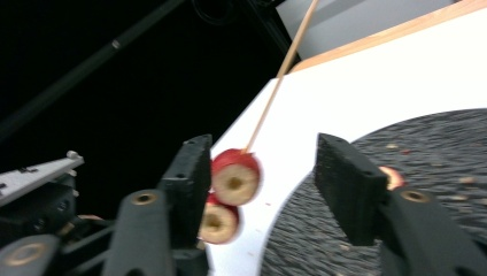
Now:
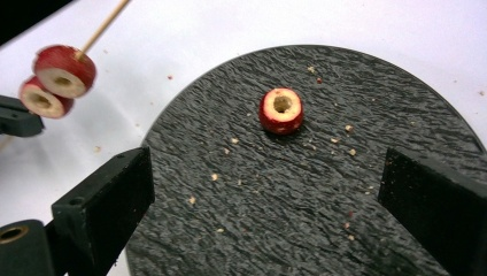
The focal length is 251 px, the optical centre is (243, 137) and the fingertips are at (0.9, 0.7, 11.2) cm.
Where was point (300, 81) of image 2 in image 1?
[386, 160]
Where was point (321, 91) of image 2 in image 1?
[411, 160]
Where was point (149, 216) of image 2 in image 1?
out of view
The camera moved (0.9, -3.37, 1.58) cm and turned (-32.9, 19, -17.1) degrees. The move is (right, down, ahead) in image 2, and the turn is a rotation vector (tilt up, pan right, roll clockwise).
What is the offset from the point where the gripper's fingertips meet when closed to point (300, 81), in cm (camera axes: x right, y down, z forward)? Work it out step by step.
Same point in image 1: (386, 160)
Lens distortion: small
With the camera's turn undone = (386, 160) rotated by (32.9, -19, 17.1) degrees = (305, 43)
Disparity in y = 43 − 81 = -38 px
Pixels from centre = 43 − 137 = -94 px
Depth = (focal length × move down − pixels from centre × move ahead) ÷ disparity = (251 × (-3.37) − (-94) × 1.58) ÷ (-38) = (-845.87 − (-148.52)) ÷ (-38) = -697.35 ÷ (-38) = 18.4 cm
Right of the camera = (x − centre x) × depth ÷ focal length = (300 − 243) × 18.4 ÷ 251 = 4.2 cm
Down from the camera = (y − centre y) × depth ÷ focal length = (81 − 137) × 18.4 ÷ 251 = -4.1 cm
From the fingertips = (right, down, depth) − fingertips = (4.2, -4.1, 18.4) − (0.9, 0.7, 11.2) = (3.3, -4.8, 7.2) cm
Between the fingers? no
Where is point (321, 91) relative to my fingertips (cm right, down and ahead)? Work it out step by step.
Same point in image 1: (411, 160)
Lens distortion: small
With the camera's turn undone = (411, 160) rotated by (32.9, -19, 17.1) degrees = (324, 50)
Disparity in y = 50 − 91 = -41 px
Pixels from centre = 50 − 137 = -87 px
Depth = (focal length × move down − pixels from centre × move ahead) ÷ disparity = (251 × (-3.37) − (-87) × 1.58) ÷ (-41) = (-845.87 − (-137.46)) ÷ (-41) = -708.41 ÷ (-41) = 17.3 cm
Right of the camera = (x − centre x) × depth ÷ focal length = (321 − 243) × 17.3 ÷ 251 = 5.4 cm
Down from the camera = (y − centre y) × depth ÷ focal length = (91 − 137) × 17.3 ÷ 251 = -3.2 cm
From the fingertips = (right, down, depth) − fingertips = (5.4, -3.2, 17.3) − (0.9, 0.7, 11.2) = (4.5, -3.9, 6.1) cm
Between the fingers? no
